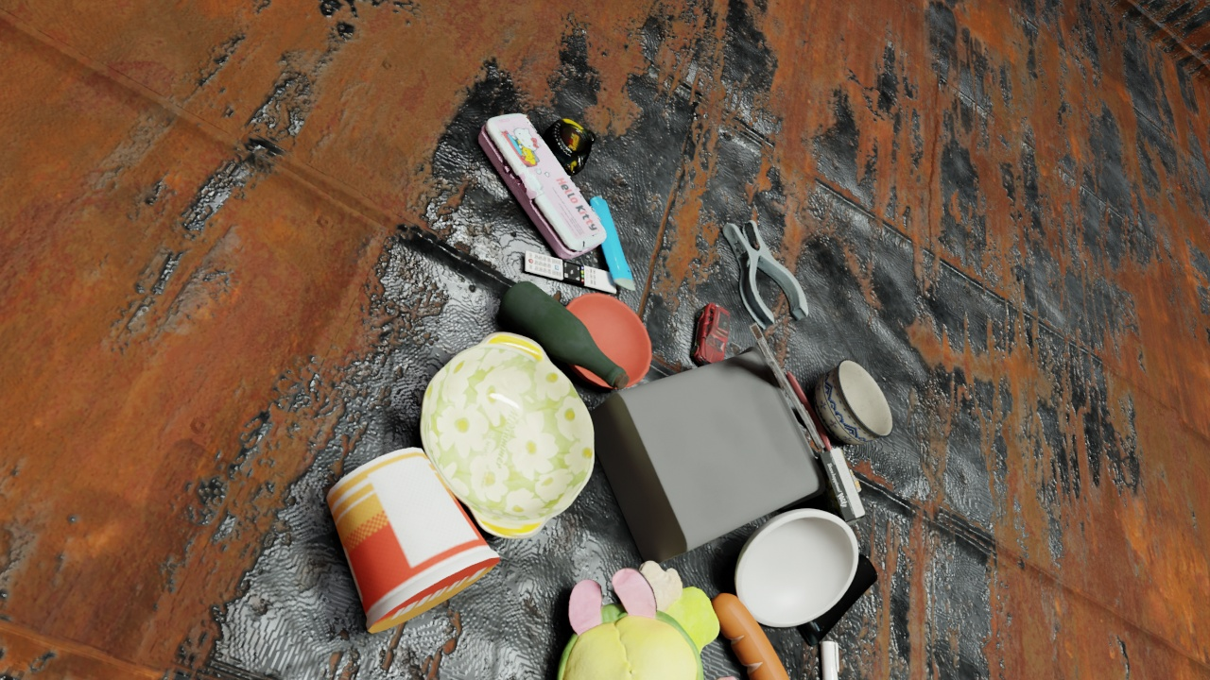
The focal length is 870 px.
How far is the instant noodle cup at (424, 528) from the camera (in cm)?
76.8
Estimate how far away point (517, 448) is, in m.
0.855
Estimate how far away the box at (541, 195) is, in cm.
107.4
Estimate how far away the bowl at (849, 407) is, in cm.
116.3
